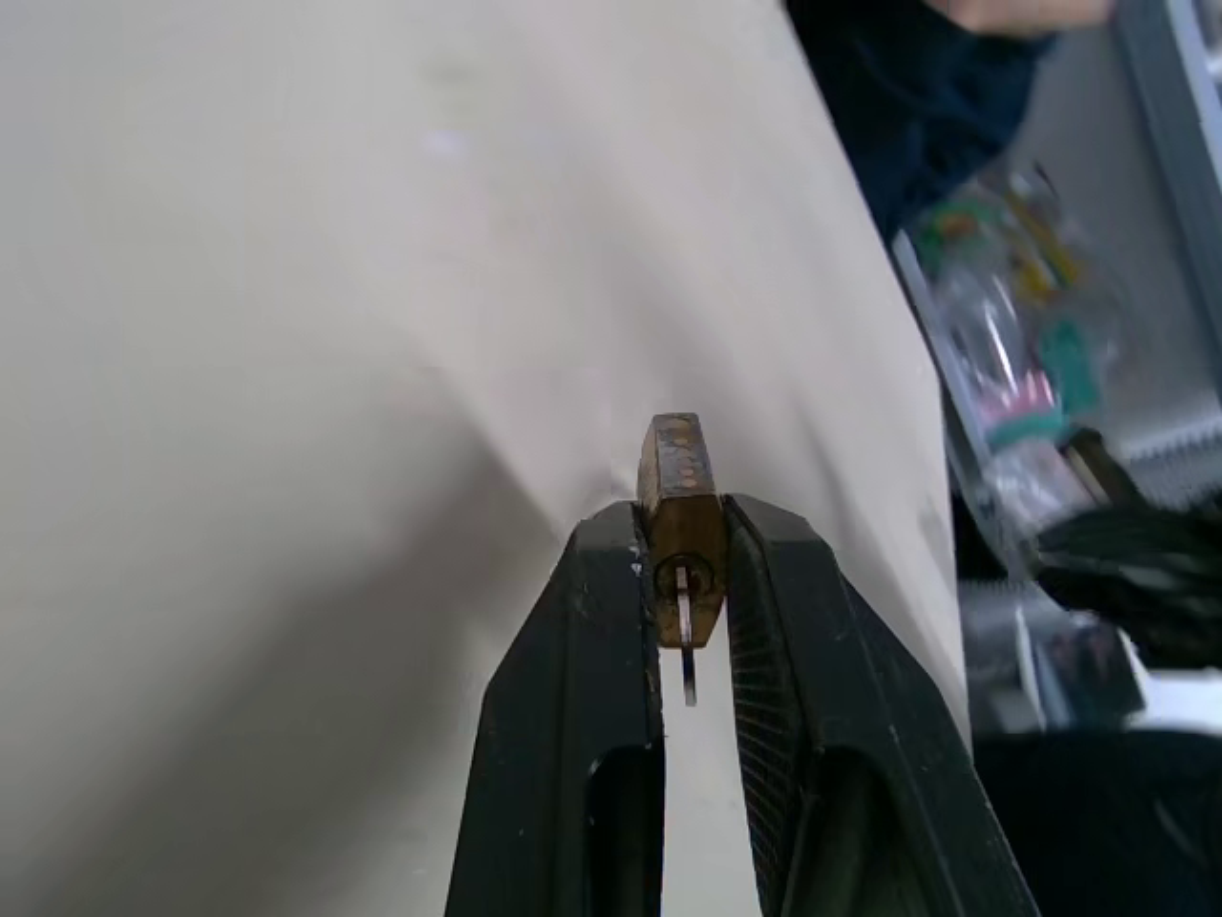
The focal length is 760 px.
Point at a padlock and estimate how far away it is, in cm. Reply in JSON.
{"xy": [682, 499], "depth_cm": 9.6}
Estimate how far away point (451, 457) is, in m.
0.104
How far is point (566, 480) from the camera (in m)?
0.124
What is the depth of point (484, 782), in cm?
6.0
